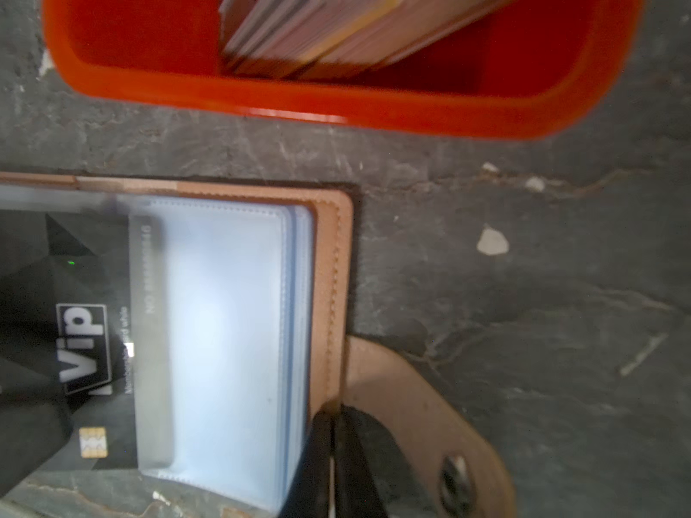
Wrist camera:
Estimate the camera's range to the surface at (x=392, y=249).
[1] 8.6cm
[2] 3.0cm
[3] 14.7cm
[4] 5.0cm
1
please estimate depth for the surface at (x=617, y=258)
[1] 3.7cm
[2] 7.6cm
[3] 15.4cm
2
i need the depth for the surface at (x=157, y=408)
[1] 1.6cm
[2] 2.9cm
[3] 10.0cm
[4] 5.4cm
3
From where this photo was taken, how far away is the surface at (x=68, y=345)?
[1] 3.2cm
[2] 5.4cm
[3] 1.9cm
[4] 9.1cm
4
